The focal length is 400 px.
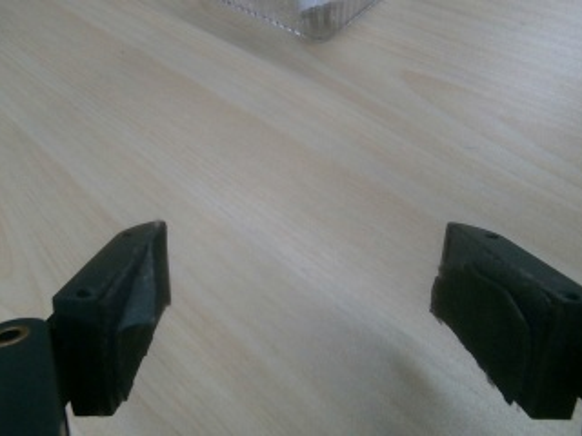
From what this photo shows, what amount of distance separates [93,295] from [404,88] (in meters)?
0.174

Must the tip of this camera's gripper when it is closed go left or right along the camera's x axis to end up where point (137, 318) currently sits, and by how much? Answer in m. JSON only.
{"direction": "left", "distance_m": 0.032}

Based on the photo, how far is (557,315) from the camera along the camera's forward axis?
0.222 ft

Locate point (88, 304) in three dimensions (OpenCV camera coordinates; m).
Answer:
(-0.033, 0.014, 0.062)

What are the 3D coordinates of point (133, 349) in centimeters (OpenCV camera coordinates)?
(-3.0, 2.5, 7.4)

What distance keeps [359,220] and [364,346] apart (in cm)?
4.9

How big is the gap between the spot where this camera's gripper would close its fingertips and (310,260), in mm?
40

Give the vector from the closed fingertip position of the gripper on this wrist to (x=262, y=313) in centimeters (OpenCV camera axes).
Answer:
(-1.2, 2.8, 3.0)

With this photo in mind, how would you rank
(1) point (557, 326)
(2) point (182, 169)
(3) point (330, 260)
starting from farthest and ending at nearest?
1. (2) point (182, 169)
2. (3) point (330, 260)
3. (1) point (557, 326)

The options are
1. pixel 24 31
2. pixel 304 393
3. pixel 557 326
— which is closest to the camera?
pixel 557 326

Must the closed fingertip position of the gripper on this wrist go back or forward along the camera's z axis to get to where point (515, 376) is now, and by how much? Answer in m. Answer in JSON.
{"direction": "back", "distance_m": 0.037}

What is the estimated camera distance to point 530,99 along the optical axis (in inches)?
7.20

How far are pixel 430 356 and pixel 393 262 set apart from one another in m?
0.035

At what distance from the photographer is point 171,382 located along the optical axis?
133mm

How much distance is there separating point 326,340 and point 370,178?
0.230ft

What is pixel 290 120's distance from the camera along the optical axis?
0.624ft

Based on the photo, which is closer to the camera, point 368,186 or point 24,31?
point 368,186

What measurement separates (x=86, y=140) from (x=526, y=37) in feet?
0.750

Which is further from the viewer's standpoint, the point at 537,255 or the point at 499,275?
the point at 537,255

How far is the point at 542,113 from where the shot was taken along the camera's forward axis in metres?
0.178

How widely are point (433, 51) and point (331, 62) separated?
51 millimetres

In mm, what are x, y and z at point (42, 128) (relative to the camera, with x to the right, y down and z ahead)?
(-135, -49, 205)

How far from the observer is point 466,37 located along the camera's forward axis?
0.208 m

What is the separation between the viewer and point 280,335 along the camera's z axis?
138mm

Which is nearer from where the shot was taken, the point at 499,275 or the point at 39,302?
the point at 499,275

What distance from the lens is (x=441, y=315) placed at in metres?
0.099

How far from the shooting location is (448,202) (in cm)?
15.9
